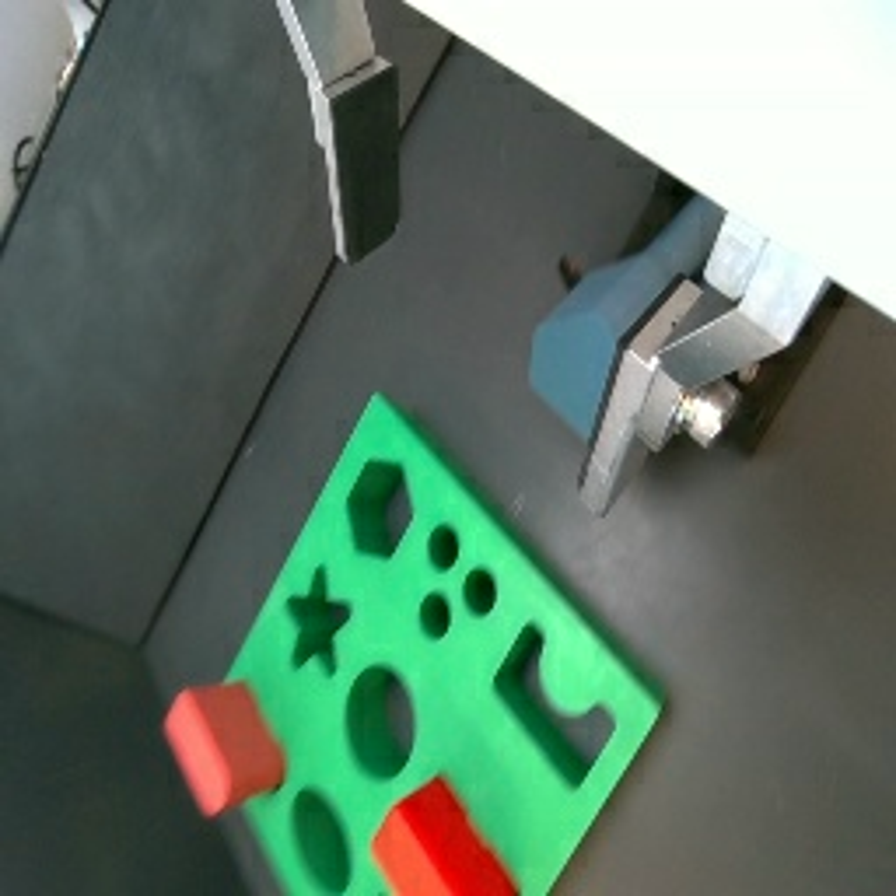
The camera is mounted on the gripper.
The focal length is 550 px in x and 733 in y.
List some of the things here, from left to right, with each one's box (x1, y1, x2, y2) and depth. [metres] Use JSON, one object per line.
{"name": "red block", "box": [164, 682, 287, 816], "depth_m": 0.345}
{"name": "green shape sorting board", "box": [228, 396, 662, 896], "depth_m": 0.346}
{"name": "red block", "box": [371, 777, 518, 896], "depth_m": 0.271}

